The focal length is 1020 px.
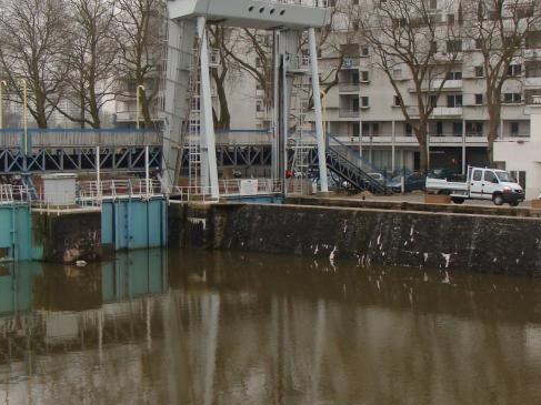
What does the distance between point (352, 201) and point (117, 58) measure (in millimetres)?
20975

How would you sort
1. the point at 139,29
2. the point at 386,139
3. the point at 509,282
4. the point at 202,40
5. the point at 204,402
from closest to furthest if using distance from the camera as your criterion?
the point at 204,402 → the point at 509,282 → the point at 202,40 → the point at 139,29 → the point at 386,139

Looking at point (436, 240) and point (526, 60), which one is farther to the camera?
point (526, 60)

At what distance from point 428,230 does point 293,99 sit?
1267 cm

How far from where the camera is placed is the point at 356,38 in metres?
61.1

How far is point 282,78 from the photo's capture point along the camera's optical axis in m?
44.3

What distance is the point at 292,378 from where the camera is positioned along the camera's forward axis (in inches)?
812

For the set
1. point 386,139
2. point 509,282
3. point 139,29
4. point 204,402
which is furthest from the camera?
point 386,139

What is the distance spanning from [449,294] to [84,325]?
10.9 meters

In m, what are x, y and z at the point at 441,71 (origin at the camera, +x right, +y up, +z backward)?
(10.38, 7.96, -62.93)

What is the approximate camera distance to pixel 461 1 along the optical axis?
2278 inches

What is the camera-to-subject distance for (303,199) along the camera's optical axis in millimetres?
43023

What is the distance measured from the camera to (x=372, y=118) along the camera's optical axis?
226 ft

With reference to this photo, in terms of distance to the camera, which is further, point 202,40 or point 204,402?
point 202,40

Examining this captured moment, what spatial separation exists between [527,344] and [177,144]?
884 inches

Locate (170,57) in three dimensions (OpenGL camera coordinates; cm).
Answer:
(-409, 595, -4185)

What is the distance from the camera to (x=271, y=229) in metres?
40.0

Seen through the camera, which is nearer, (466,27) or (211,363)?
(211,363)

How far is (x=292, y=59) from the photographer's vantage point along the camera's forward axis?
44.4 m

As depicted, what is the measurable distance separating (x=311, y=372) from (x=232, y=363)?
1.88m

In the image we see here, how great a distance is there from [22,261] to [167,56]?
34.7 feet

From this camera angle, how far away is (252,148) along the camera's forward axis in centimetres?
5115

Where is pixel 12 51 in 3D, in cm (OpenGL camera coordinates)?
(-1371, 804, -5411)
